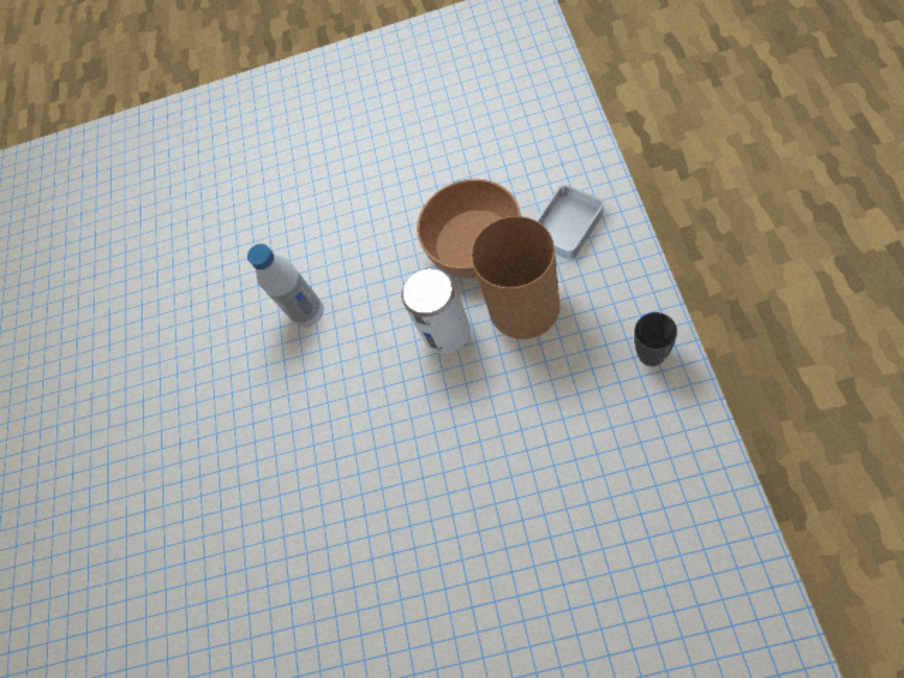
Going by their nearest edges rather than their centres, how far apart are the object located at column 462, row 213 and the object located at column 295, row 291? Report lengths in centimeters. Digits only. 16.2
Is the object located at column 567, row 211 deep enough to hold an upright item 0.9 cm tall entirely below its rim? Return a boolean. true
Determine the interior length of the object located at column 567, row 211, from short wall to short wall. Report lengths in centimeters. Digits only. 8.7
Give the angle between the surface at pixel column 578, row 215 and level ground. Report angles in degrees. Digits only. 0
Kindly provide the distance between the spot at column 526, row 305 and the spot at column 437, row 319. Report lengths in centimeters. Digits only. 10.7
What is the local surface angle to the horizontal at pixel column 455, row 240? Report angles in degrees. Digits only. 0
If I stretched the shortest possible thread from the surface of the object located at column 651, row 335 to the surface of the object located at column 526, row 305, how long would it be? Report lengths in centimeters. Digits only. 10.4
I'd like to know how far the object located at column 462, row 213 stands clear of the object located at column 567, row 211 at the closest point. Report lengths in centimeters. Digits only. 1.4
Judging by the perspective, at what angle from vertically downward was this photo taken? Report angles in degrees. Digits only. 27
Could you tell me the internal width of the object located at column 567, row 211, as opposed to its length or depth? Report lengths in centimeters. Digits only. 6.4
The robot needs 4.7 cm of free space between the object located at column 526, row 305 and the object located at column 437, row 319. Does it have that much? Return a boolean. false
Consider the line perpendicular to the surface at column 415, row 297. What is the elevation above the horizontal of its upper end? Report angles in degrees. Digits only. 90
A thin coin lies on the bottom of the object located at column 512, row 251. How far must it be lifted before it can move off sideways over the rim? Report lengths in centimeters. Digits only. 14.2
